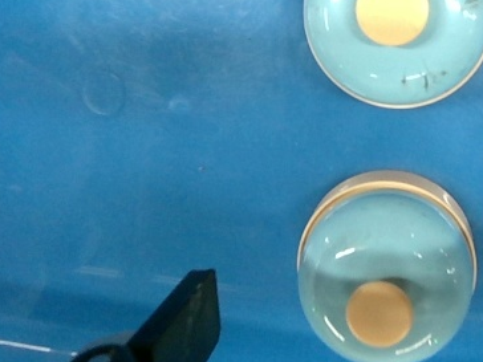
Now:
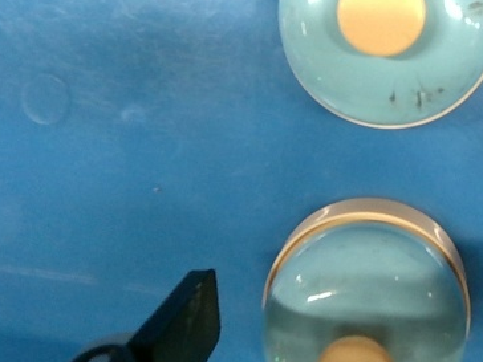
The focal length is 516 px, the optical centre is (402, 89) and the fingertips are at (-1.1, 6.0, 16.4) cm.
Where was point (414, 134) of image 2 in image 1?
[423, 112]
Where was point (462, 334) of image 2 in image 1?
[469, 283]
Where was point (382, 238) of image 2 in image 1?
[399, 202]
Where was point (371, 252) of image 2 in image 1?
[389, 213]
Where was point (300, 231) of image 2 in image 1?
[328, 199]
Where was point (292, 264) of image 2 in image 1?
[321, 227]
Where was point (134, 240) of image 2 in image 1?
[183, 214]
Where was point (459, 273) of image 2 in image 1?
[466, 231]
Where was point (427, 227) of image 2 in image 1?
[437, 193]
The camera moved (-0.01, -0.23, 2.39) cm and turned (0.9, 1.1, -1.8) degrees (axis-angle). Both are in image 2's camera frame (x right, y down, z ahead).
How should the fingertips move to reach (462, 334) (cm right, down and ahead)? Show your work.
Match in image 1: (469, 283)
Lens distortion: small
With the camera's turn undone = (469, 283) rotated by (-0.9, -1.1, 1.8) degrees = (453, 294)
Disparity in y = 294 - 334 = -40 px
Pixels from centre = 294 - 89 = 205 px
Depth = (focal length × move down - pixels from centre × move ahead) / disparity = (516 × (-0.23) - 205 × 2.39) / (-40) = (-118.68 - 489.95) / (-40) = -608.63 / (-40) = 15.2 cm
Right of the camera = (x - centre x) × depth / focal length = (462 - 402) × 15.2 / 516 = 1.8 cm
Down from the camera = (y - centre y) × depth / focal length = (334 - 89) × 15.2 / 516 = 7.2 cm
Offset = (right, down, depth) - fingertips = (1.8, 7.2, 15.2) - (-1.1, 6.0, 16.4) = (2.9, 1.2, -1.2) cm
Is that point where the fingertips would close? maybe
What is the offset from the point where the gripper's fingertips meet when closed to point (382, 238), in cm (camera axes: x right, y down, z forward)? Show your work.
Match in image 1: (399, 202)
Lens distortion: small
With the camera's turn undone = (399, 202) rotated by (-0.9, -1.1, 1.8) degrees = (385, 210)
Disparity in y = 210 - 238 = -28 px
Pixels from centre = 210 - 89 = 121 px
Depth = (focal length × move down - pixels from centre × move ahead) / disparity = (516 × (-0.23) - 121 × 2.39) / (-28) = (-118.68 - 289.19) / (-28) = -407.87 / (-28) = 14.6 cm
Right of the camera = (x - centre x) × depth / focal length = (382 - 402) × 14.6 / 516 = -0.6 cm
Down from the camera = (y - centre y) × depth / focal length = (238 - 89) × 14.6 / 516 = 4.2 cm
Offset = (right, down, depth) - fingertips = (-0.6, 4.2, 14.6) - (-1.1, 6.0, 16.4) = (0.5, -1.8, -1.8) cm
Is that point where the fingertips would close? no
